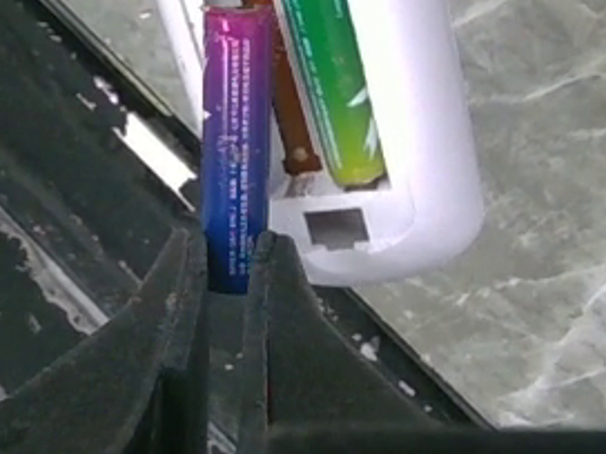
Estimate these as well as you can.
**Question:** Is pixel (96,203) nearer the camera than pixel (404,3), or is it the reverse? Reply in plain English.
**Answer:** Pretty sure it's pixel (404,3).

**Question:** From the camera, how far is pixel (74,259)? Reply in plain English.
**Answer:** About 33.7 cm from the camera.

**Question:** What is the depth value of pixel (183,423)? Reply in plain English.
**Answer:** 7.7 cm, roughly.

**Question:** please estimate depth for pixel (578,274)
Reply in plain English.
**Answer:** Around 29.3 cm.

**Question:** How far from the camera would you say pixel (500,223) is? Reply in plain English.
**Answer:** Roughly 29.5 cm from the viewpoint.

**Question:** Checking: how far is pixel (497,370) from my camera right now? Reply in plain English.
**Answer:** Depth: 31.0 cm.

